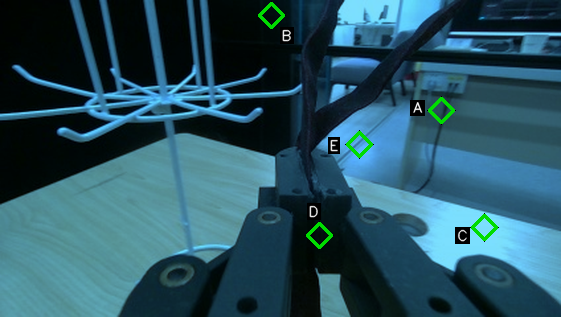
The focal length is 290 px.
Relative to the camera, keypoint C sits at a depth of 0.38 meters.
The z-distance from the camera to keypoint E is 2.15 meters.
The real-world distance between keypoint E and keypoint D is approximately 2.15 meters.
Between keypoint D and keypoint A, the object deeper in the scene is keypoint A.
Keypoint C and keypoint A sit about 1.07 meters from each other.
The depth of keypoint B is 1.36 meters.
